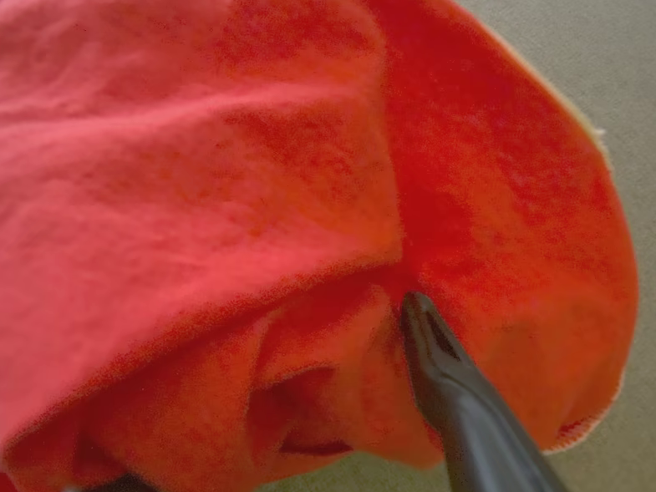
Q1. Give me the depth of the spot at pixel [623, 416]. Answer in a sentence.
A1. The estimated depth of the spot at pixel [623, 416] from the camera is 19.8 cm.

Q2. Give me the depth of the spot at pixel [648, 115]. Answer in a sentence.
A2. The estimated depth of the spot at pixel [648, 115] from the camera is 31.8 cm.

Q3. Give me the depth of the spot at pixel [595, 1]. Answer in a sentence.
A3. The estimated depth of the spot at pixel [595, 1] from the camera is 39.6 cm.

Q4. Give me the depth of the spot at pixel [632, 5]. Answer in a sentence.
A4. The estimated depth of the spot at pixel [632, 5] from the camera is 40.9 cm.

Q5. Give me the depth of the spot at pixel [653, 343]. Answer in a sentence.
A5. The estimated depth of the spot at pixel [653, 343] from the camera is 22.1 cm.

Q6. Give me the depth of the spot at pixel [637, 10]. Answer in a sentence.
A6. The estimated depth of the spot at pixel [637, 10] from the camera is 40.5 cm.

